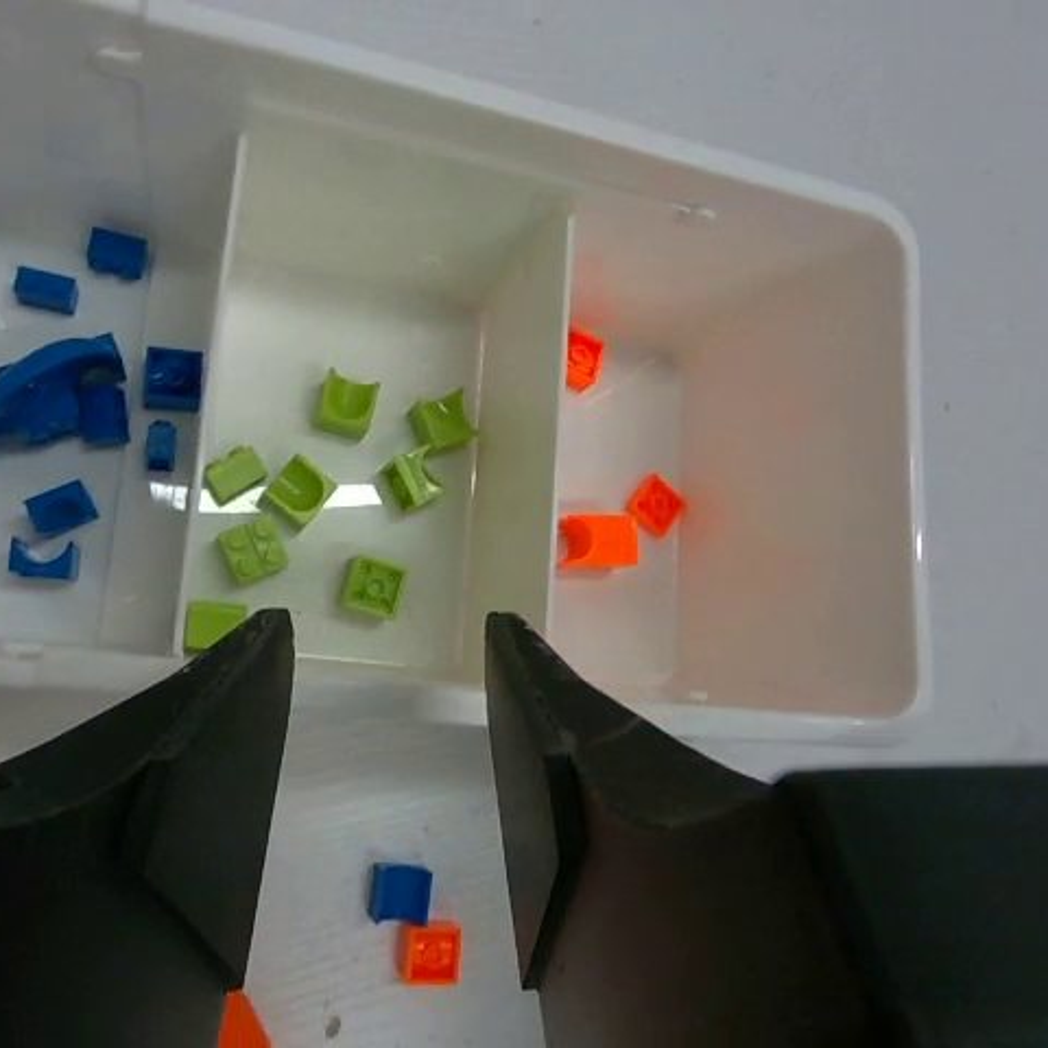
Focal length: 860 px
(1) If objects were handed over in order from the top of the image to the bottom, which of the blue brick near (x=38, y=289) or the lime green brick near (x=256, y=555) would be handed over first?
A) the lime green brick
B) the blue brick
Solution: B
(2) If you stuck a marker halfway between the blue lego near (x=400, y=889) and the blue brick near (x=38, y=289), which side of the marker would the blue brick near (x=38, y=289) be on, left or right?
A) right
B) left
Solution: B
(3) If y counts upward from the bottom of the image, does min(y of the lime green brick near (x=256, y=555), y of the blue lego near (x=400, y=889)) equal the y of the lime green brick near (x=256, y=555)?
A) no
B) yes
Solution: A
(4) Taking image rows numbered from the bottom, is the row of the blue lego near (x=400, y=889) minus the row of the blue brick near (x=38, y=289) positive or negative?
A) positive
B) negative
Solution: B
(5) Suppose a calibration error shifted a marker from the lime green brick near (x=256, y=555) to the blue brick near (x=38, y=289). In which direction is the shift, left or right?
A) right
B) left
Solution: B
